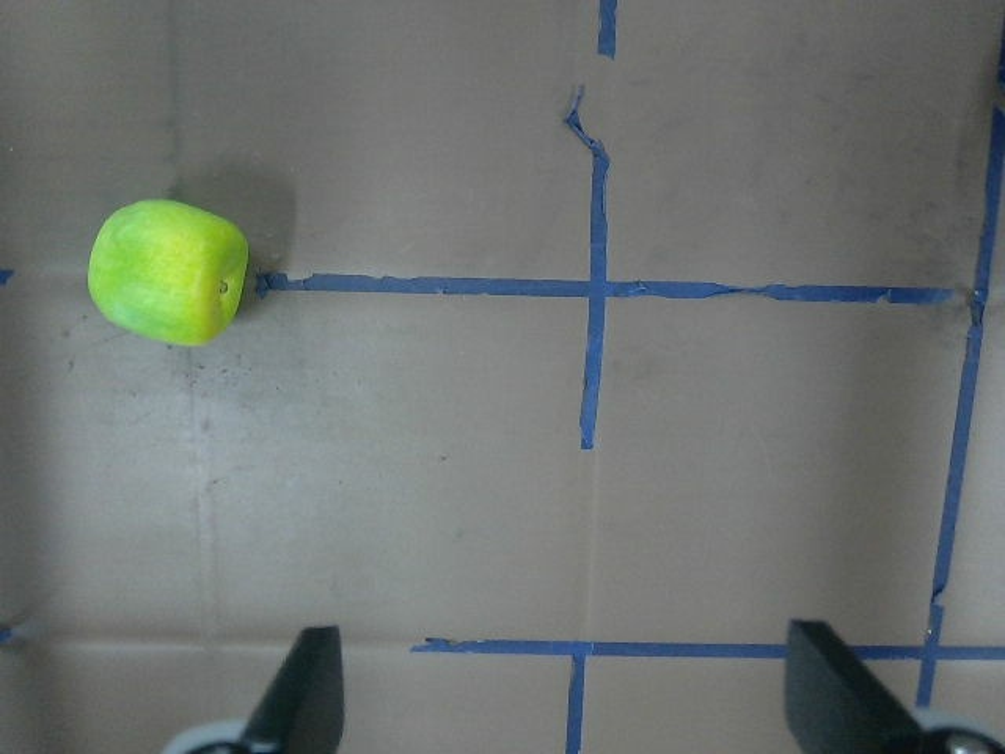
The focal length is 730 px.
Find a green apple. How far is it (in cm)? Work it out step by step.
Position in the image: (168, 263)
Endpoints: (145, 336), (189, 206)
Size in the image = sqrt((189 - 145)^2 + (336 - 206)^2) = 137 px
Physical size: about 7.3 cm
Distance = focal length * physical size / size in the image = 730 * 7.3 / 137 = 38.9 cm
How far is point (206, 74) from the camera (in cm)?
42.2
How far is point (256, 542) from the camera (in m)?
0.473
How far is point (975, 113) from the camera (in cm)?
42.8
